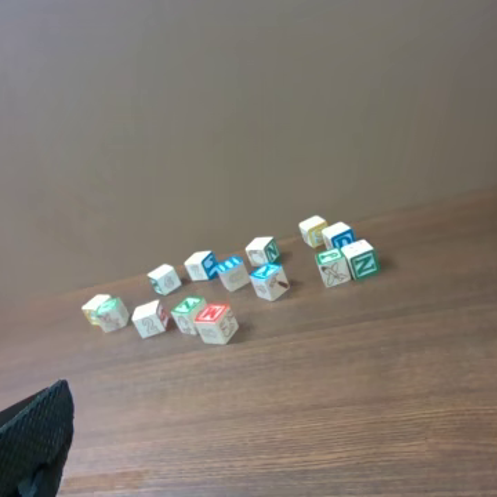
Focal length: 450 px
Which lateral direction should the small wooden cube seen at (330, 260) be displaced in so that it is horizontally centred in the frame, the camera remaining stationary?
left
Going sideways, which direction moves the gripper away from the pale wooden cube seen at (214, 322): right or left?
right
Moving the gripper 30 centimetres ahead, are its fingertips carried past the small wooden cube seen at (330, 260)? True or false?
false
